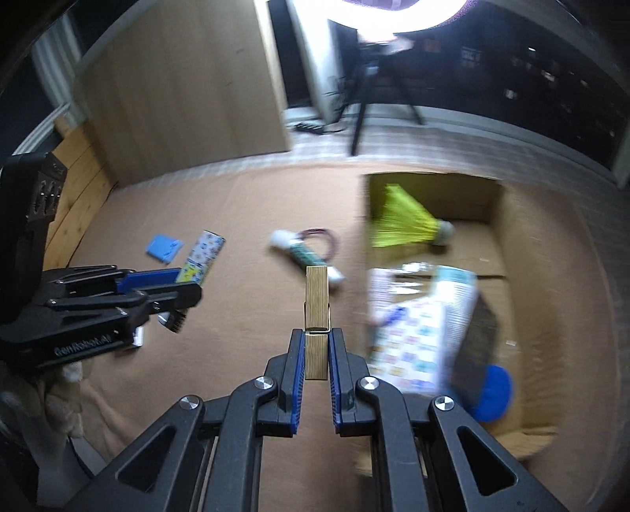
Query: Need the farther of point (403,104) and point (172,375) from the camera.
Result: point (403,104)
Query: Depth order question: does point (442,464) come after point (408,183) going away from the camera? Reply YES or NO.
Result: NO
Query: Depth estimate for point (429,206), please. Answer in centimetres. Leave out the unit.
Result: 23.7
